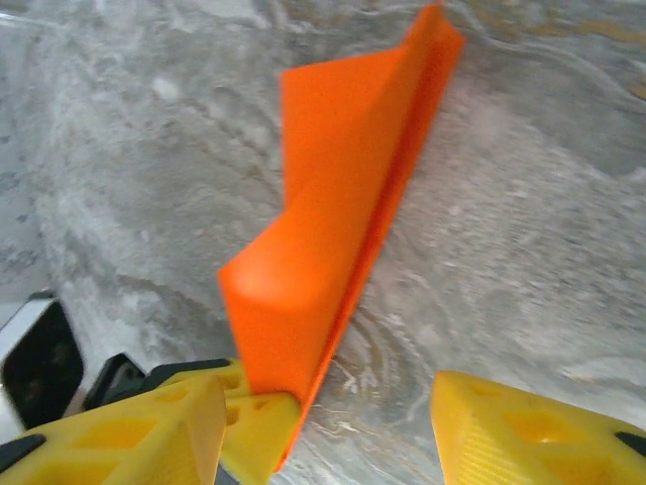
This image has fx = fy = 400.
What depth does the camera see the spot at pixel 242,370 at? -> It's 18.4 centimeters away.
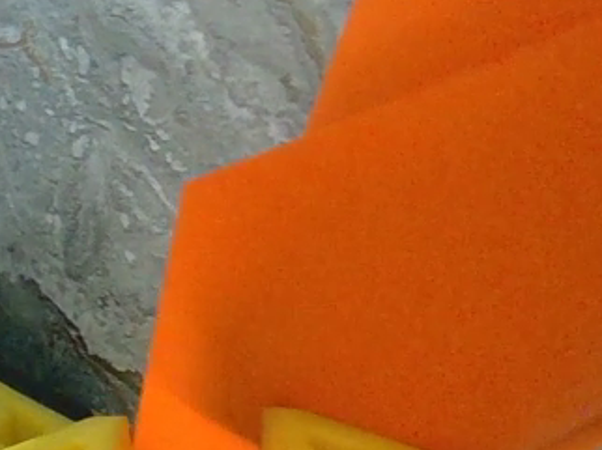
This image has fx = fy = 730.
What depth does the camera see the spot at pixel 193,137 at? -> It's 12.2 centimeters away.
